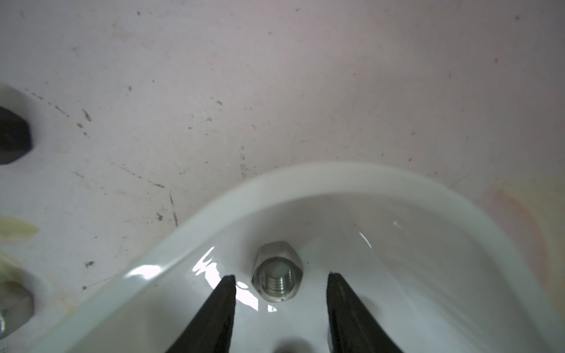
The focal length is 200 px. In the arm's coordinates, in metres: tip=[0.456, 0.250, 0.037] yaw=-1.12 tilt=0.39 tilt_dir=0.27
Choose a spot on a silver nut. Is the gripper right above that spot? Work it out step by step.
Silver nut: pixel (277, 266)
Going straight down, the gripper lands at: (280, 286)
Offset right in the image ≈ -0.001 m
Offset up in the image ≈ 0.008 m
Image right, in the arm's axes = (cos(yaw), sin(yaw)) = (cos(-1.12), sin(-1.12)) = (0.436, -0.900)
Image up, in the arm's axes = (-sin(yaw), cos(yaw)) = (0.900, 0.436)
Move = offset right × image right + offset up × image up = -0.001 × (0.436, -0.900) + 0.008 × (0.900, 0.436) = (0.007, 0.004) m
Goal = tip + move = (0.456, 0.250) + (0.007, 0.004) = (0.463, 0.254) m
Distance to move = √(0.007² + 0.004²) = 0.008 m
Lined up (within 0.02 m)? 0.008 < 0.02, so yes
